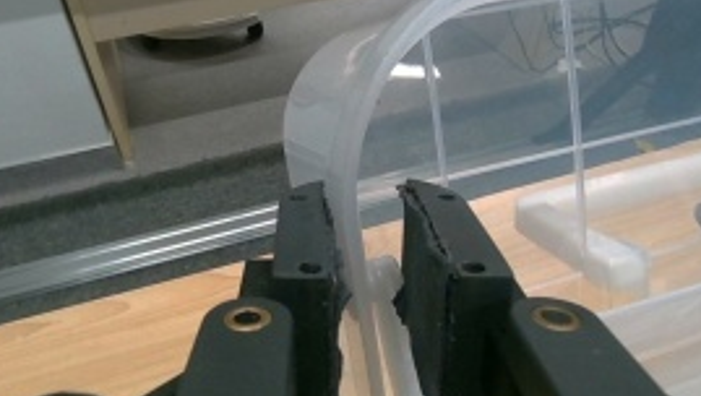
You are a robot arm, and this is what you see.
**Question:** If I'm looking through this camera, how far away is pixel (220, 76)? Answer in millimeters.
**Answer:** 1663 millimeters

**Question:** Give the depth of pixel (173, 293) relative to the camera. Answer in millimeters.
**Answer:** 366 millimeters

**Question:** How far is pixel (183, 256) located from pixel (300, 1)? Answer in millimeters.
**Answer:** 640 millimeters

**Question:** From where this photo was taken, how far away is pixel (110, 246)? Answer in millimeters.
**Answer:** 1187 millimeters

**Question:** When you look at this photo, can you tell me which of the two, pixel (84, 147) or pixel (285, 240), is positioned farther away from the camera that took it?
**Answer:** pixel (84, 147)

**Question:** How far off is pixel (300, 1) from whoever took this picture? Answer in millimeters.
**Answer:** 1306 millimeters

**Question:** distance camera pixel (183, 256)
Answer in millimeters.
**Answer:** 1185 millimeters

